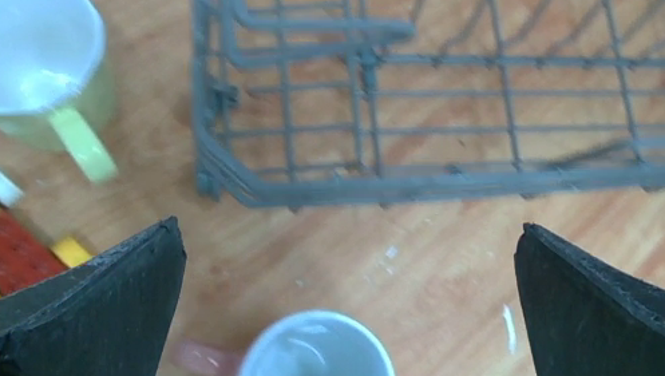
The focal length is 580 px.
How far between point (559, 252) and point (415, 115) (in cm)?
33.9

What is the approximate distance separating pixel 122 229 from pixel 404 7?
27.6 centimetres

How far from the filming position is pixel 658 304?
0.301 ft

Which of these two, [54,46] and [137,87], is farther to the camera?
[137,87]

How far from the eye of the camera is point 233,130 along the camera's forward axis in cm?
41.6

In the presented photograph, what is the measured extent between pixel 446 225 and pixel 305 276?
0.11 m

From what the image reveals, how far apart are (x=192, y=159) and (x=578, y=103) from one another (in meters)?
0.32

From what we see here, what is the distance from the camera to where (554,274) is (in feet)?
0.39

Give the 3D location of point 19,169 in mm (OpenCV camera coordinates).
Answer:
(-203, -12, 381)

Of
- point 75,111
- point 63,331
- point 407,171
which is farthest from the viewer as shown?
point 407,171

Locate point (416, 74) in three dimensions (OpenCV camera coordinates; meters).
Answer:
(0.067, -0.091, 0.457)

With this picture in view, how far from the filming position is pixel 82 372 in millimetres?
95

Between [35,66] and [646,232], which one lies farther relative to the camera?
[646,232]

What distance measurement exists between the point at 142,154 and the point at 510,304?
0.29 metres

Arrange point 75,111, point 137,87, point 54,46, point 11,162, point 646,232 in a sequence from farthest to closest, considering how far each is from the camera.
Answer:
1. point 646,232
2. point 137,87
3. point 11,162
4. point 54,46
5. point 75,111

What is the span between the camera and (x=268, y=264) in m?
0.40

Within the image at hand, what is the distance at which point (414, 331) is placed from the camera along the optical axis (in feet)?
1.36

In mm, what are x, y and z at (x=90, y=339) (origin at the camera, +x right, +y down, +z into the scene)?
(-40, 25, 97)

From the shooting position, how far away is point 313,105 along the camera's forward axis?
1.423ft

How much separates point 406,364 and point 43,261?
0.24 metres

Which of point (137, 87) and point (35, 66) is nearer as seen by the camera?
point (35, 66)

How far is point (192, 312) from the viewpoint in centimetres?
38.6

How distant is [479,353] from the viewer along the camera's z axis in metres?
0.42
